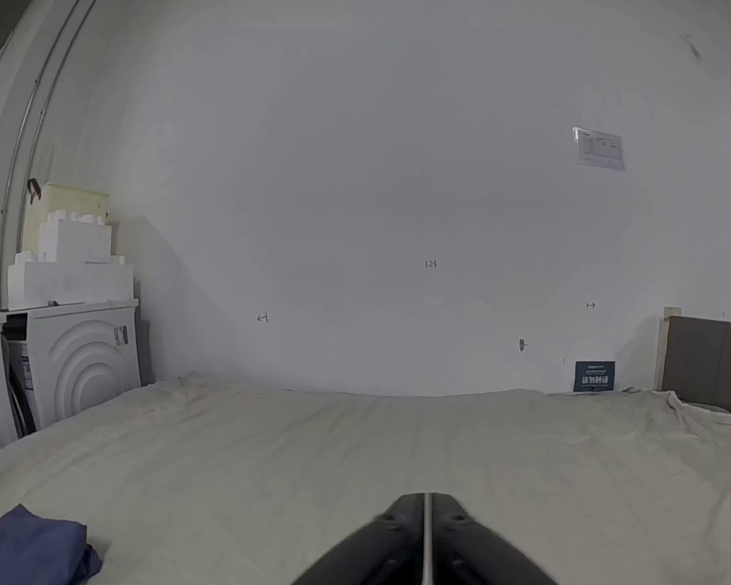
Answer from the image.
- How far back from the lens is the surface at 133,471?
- about 54.9 cm
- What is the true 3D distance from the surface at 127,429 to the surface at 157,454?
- about 21.6 cm
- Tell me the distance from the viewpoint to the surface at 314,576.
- about 5.8 cm
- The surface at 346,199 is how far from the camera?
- about 127.5 cm
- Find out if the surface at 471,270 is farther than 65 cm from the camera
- yes
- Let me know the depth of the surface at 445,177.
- about 120.7 cm
